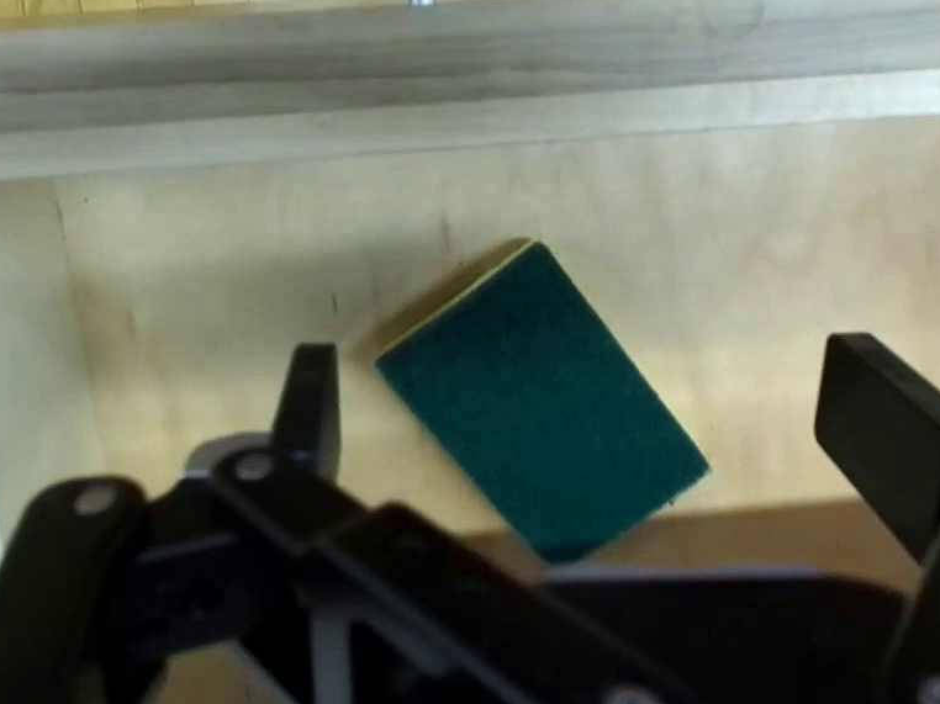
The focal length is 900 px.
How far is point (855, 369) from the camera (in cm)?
14.6
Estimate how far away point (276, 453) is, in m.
0.115
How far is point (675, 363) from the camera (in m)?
0.325
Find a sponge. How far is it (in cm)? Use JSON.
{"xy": [544, 407], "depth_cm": 30.3}
